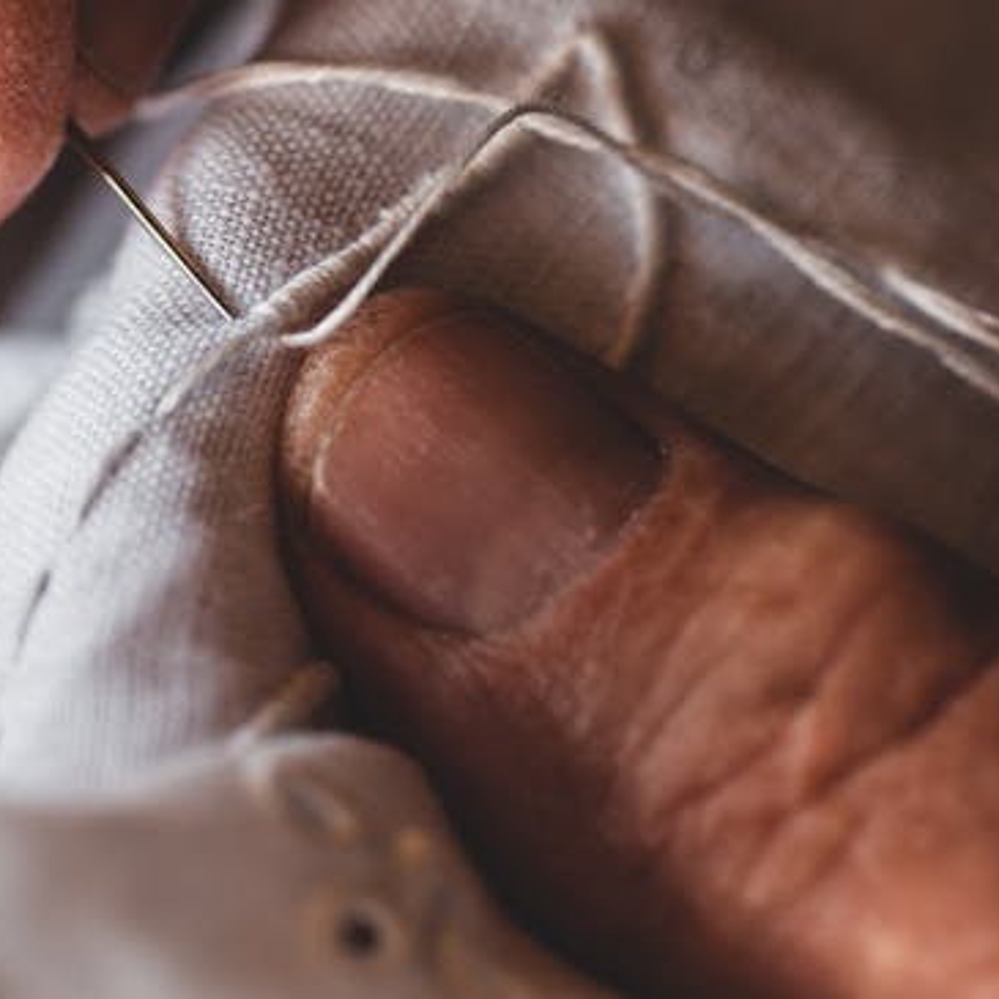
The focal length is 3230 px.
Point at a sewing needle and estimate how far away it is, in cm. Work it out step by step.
Pixel: (146, 217)
Edges: (67, 124), (236, 318)
Span in the image = √((236 - 67)² + (318 - 124)²) = 257 px
Real span ≈ 1.1 cm
Distance from the camera = focal length · real span / span in the image = 3230 · 1.1 / 257 = 13.8 cm
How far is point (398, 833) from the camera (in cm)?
11.7
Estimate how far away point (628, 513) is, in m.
0.128
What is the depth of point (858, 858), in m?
0.125
